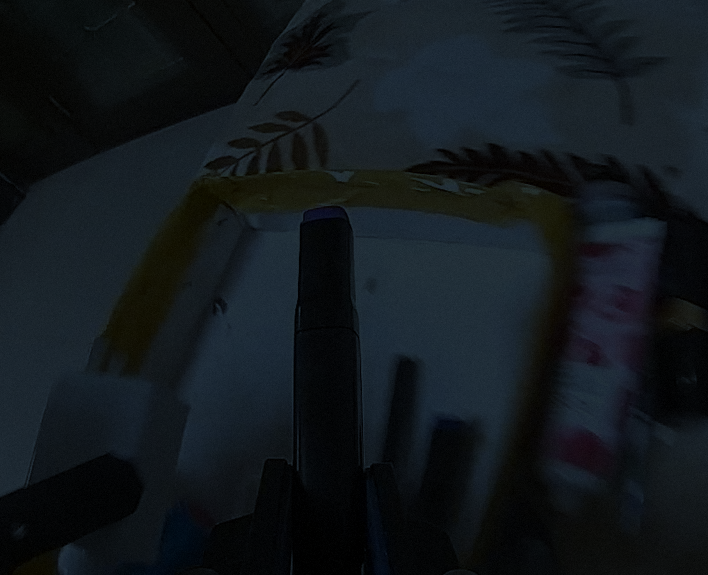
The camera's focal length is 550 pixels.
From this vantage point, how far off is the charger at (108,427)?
It's roughly 6.0 in from the lens.
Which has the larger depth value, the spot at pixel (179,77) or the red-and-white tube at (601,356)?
That would be the spot at pixel (179,77).
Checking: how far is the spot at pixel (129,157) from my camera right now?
Depth: 69.1 in.
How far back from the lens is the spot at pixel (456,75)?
Approximately 12.0 in.
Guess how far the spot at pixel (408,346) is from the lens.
8.7 in from the camera.
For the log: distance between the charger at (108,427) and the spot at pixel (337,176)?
Roughly 5.6 in in a straight line.
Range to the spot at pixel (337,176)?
The spot at pixel (337,176) sits about 9.3 in away.
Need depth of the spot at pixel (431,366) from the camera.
Roughly 8.3 in from the viewpoint.
